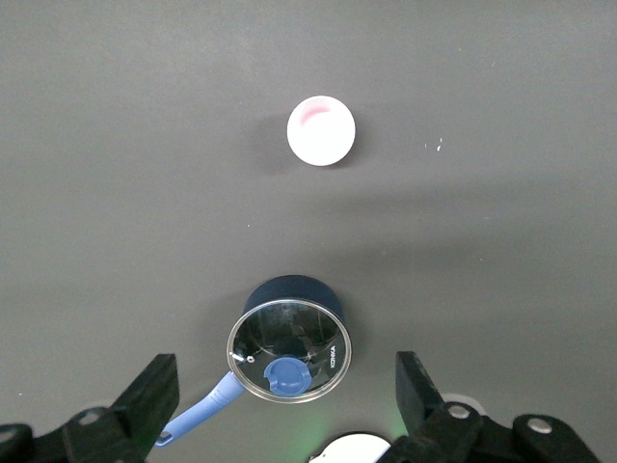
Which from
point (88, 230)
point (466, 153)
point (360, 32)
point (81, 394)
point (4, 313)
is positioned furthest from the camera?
point (81, 394)

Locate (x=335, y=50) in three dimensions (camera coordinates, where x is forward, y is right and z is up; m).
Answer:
(0.467, 0.029, 0.232)

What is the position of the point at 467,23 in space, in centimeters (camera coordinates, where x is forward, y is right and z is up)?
(45.5, 19.1, 26.0)

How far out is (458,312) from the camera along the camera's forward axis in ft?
1.946

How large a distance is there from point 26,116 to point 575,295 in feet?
2.750

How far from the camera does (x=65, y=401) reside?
0.654m

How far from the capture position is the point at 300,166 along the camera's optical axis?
516 mm

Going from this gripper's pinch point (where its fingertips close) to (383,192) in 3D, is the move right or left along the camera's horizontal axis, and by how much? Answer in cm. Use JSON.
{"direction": "right", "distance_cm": 11.1}

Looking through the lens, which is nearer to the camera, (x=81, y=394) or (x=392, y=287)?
(x=392, y=287)

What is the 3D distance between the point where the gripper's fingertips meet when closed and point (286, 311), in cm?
35.7

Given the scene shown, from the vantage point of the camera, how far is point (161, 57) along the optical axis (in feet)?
1.535

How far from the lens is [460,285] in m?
0.578

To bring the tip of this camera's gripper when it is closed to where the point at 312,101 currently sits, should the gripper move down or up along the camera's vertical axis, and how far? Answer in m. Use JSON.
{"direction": "up", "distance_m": 0.225}

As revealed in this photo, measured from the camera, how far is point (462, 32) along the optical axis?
1.504 ft

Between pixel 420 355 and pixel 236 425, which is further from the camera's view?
pixel 236 425

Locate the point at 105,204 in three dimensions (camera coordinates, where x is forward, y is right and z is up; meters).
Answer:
(0.533, -0.296, 0.044)

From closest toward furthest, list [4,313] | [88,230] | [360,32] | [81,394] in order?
1. [360,32]
2. [88,230]
3. [4,313]
4. [81,394]

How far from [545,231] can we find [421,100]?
27.1 cm

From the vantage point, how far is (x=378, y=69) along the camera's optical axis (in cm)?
47.4

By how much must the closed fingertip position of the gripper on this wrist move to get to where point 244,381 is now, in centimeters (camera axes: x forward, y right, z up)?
(36.1, -8.4, -14.3)

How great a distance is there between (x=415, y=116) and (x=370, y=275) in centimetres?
23.7

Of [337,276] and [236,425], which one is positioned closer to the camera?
[337,276]

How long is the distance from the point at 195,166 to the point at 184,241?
11.4 cm

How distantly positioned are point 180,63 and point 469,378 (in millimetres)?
659

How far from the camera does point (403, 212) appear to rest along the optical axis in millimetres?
538

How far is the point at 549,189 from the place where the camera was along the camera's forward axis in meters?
0.526

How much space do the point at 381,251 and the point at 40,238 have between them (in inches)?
19.94
